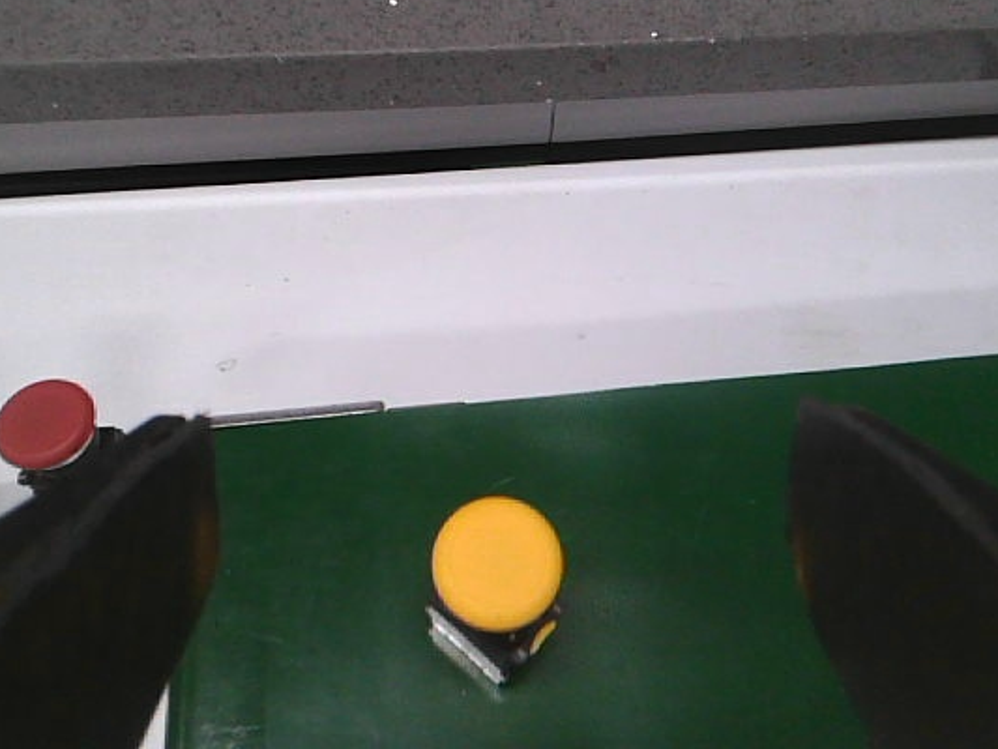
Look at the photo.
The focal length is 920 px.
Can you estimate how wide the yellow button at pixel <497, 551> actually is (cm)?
3.9
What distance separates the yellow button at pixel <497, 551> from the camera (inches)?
10.9
